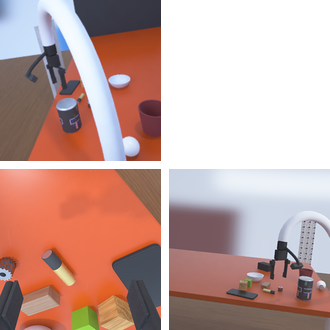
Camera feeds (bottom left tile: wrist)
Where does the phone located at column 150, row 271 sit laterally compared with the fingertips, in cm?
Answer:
11.7 centimeters right.
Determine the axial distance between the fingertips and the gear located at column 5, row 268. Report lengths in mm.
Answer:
87 millimeters or so.
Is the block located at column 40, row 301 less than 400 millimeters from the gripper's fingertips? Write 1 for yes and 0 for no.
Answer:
1
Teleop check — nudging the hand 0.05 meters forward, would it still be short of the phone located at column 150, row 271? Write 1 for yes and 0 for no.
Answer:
1
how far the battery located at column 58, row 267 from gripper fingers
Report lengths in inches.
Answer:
It measures 4.5 inches.
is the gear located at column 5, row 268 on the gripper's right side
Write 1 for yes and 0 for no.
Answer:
0
